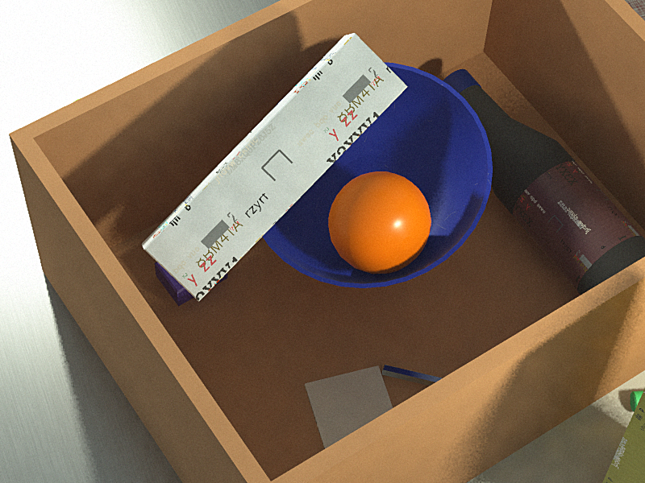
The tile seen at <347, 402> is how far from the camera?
about 108.0 centimeters

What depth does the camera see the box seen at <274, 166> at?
about 99.1 centimeters

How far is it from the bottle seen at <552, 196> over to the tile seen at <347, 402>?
about 20.6 centimeters

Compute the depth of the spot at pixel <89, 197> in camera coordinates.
about 107.8 centimeters

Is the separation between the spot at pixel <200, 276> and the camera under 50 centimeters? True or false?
false

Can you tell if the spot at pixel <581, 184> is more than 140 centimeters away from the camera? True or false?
false

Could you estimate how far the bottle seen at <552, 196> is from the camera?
about 111.0 centimeters

